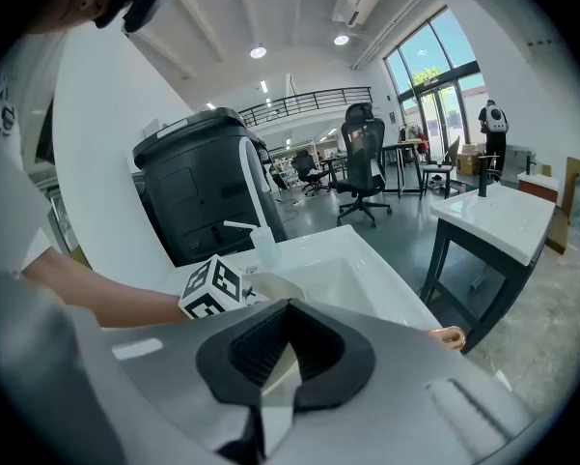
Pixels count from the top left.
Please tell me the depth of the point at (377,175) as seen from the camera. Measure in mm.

approx. 1217 millimeters

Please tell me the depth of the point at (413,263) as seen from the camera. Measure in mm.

approx. 828 millimeters

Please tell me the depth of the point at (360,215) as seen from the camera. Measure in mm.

approx. 1661 millimeters

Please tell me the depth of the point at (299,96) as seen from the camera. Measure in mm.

approx. 3958 millimeters

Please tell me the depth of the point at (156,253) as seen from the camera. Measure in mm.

approx. 459 millimeters

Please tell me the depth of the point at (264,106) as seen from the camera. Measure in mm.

approx. 4195 millimeters

